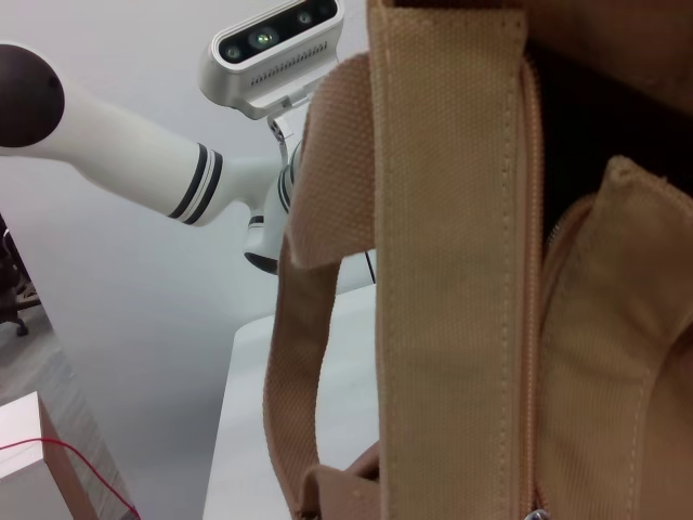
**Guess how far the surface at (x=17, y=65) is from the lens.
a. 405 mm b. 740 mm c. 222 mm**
a

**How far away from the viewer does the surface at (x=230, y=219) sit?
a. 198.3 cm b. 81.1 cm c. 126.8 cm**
b

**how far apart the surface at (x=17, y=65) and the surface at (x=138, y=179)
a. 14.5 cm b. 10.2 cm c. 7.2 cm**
b

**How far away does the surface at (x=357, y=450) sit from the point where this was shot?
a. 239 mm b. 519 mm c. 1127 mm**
b

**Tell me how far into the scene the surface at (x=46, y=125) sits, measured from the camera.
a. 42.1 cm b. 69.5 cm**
a

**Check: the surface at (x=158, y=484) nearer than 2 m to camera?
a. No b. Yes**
b

